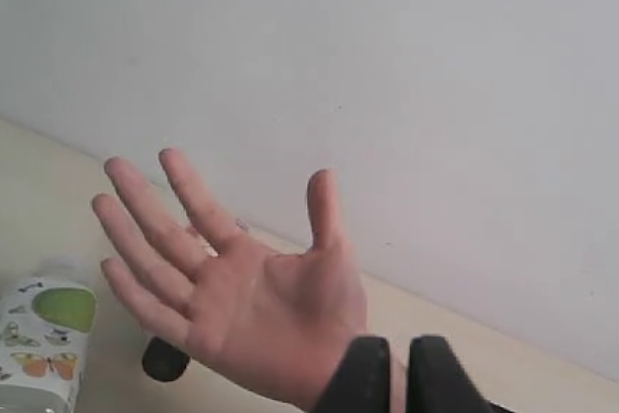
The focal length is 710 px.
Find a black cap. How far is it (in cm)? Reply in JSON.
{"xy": [165, 360], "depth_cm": 48.7}
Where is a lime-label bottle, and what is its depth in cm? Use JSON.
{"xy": [31, 363], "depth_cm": 41.3}
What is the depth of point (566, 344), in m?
0.741
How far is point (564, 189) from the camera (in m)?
0.686
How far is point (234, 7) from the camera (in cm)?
71.0
